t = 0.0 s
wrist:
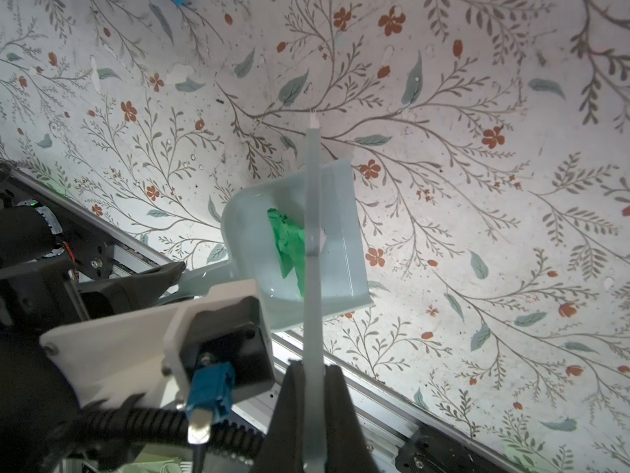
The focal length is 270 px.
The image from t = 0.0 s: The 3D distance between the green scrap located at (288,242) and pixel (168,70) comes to 0.186 m.
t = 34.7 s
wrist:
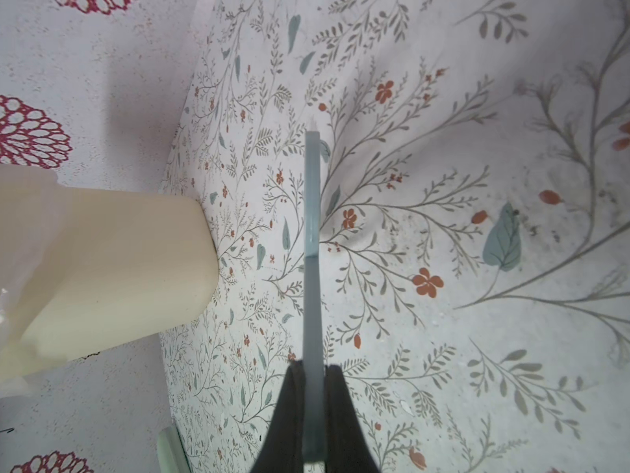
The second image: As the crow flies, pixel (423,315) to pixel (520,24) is 0.157 m.
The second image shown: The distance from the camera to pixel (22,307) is 0.267 m.
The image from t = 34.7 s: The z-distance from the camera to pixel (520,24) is 0.127 m.
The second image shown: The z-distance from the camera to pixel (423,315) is 0.175 m.
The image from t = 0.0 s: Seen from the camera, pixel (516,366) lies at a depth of 0.239 m.
